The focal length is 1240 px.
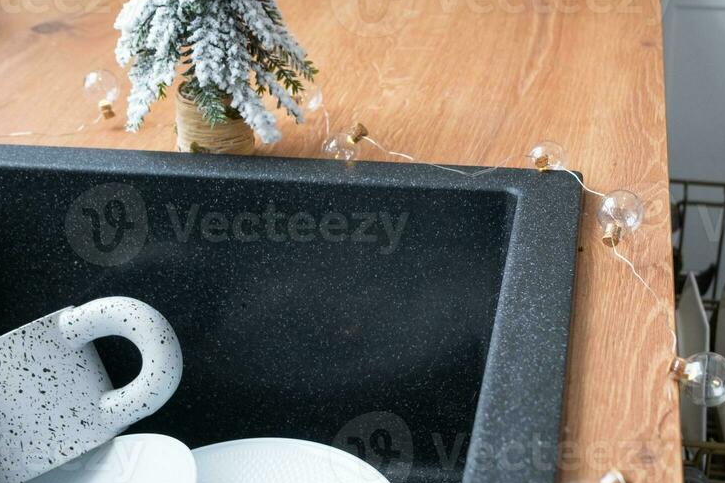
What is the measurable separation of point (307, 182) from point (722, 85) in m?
0.97

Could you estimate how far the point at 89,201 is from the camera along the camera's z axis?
888 mm

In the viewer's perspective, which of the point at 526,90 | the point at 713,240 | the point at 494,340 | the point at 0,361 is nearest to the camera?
the point at 494,340

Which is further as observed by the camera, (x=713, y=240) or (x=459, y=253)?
(x=713, y=240)

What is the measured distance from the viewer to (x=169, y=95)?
1024mm

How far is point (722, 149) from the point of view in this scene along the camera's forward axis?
1687 mm

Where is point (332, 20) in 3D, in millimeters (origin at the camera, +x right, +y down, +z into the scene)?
(-30, -228, 1283)

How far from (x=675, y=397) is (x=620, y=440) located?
5cm

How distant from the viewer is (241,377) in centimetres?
92

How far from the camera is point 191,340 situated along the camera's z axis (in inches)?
36.0

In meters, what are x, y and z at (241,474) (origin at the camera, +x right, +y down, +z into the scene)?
(-0.08, 0.16, 0.83)

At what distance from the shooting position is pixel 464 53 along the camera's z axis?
116cm

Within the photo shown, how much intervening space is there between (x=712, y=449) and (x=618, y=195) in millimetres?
174

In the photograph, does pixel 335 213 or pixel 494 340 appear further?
pixel 335 213

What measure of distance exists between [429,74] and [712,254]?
80 cm

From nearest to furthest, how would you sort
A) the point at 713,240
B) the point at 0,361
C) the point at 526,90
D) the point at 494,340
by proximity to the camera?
1. the point at 494,340
2. the point at 0,361
3. the point at 526,90
4. the point at 713,240

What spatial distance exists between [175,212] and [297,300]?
11cm

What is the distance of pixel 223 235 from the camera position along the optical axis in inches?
34.6

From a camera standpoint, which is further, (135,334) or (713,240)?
(713,240)

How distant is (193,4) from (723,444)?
454 millimetres

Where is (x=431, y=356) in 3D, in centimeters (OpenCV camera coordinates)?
(5, 8, 88)

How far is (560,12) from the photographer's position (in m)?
1.28

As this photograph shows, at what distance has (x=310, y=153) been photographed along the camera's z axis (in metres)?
0.91
